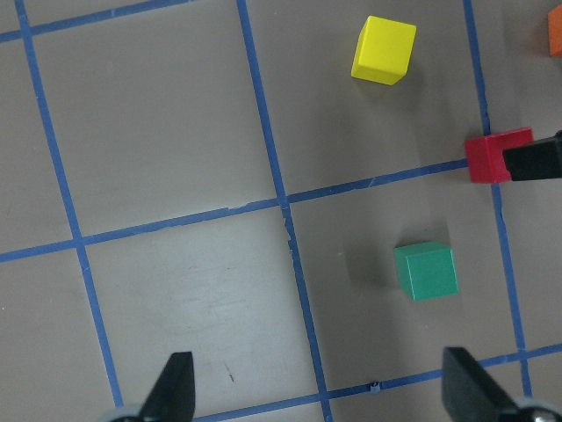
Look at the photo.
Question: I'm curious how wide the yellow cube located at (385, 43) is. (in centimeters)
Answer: 5.2 cm

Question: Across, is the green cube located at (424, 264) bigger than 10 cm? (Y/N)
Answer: N

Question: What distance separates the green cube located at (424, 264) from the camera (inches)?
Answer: 16.7 in

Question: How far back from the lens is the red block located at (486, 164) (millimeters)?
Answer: 423 mm

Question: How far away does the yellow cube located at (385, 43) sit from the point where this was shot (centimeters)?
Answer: 39.9 cm

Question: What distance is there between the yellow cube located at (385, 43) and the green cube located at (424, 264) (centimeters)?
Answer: 22.6 cm

